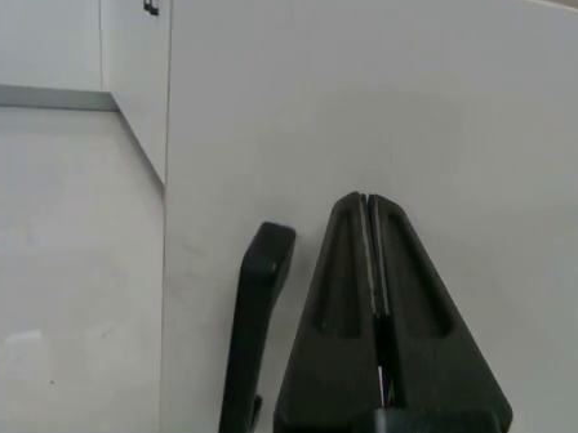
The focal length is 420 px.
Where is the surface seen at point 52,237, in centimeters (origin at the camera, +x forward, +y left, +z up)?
(112.5, 59.0, -5.4)

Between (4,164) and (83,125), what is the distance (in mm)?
379

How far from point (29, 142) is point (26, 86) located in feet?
0.943

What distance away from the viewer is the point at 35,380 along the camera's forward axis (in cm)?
80.7

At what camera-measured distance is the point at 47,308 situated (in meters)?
0.937

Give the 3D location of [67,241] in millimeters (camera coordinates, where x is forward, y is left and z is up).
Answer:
(1121, 551, -64)

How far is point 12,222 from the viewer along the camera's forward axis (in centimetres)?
115.5

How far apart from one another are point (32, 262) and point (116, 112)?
0.959 m

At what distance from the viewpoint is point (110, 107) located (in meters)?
1.794

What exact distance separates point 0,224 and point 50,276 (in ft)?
0.837

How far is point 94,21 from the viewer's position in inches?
66.26

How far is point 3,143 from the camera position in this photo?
4.857ft

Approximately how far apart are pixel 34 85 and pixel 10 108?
0.439ft

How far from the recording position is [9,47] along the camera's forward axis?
1608 millimetres

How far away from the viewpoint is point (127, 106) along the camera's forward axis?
5.292ft

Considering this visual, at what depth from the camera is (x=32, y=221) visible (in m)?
1.171

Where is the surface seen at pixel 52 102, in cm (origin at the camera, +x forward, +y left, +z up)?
(170.0, 89.0, 43.3)

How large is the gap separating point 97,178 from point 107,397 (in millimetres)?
833
